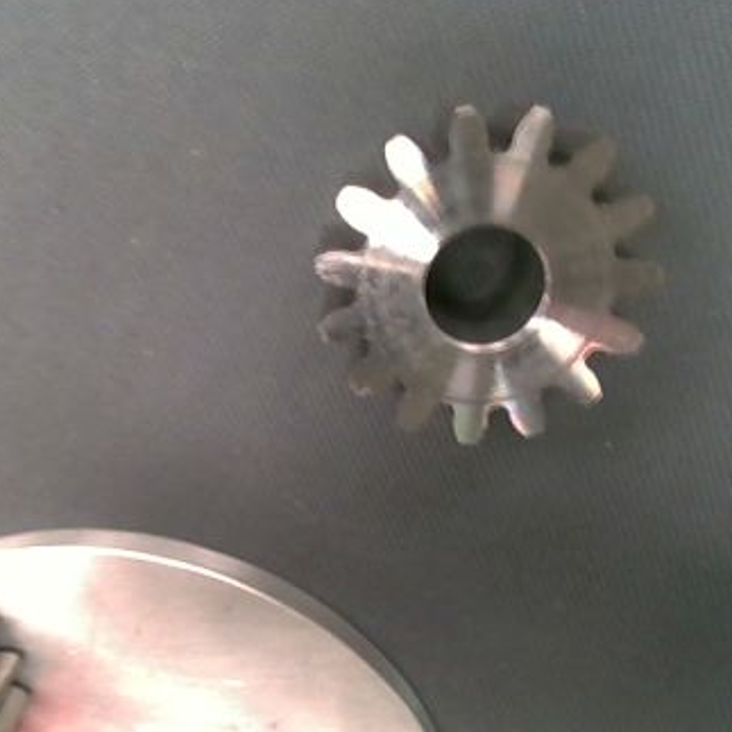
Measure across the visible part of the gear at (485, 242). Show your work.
Real size ≈ 3.6 cm
Edges: (472, 108), (502, 408)
Size in pixels = sqrt((502 - 472)^2 + (408 - 108)^2) = 301 px
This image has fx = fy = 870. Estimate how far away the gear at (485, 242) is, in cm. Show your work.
Distance from the camera = focal length * real size / size in pixels = 870 * 3.6 / 301 = 10.4 cm
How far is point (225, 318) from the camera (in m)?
0.135
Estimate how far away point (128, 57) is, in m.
0.121
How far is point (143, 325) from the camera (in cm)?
13.6
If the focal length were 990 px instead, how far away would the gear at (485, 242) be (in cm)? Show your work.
Distance from the camera = focal length * real size / size in pixels = 990 * 3.6 / 301 = 11.8 cm
